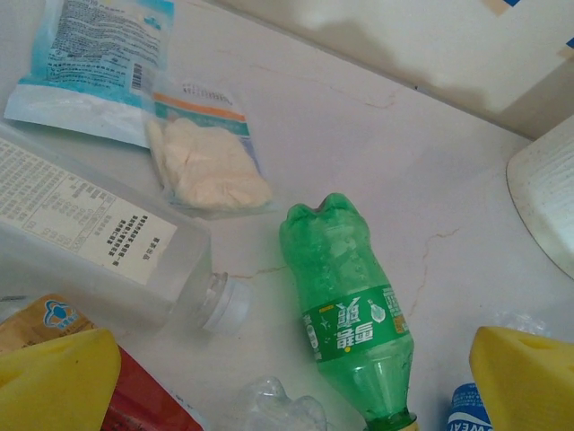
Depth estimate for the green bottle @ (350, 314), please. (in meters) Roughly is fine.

0.20 meters from the camera.

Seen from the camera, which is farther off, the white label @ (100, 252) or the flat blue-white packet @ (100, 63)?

The flat blue-white packet, it's more distant.

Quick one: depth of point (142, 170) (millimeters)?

237 millimeters or so.

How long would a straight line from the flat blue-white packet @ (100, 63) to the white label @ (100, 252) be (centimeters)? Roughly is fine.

16 centimeters

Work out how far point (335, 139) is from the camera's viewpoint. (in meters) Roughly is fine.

I'd say 0.35 meters.

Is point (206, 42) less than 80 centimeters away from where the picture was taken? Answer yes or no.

yes

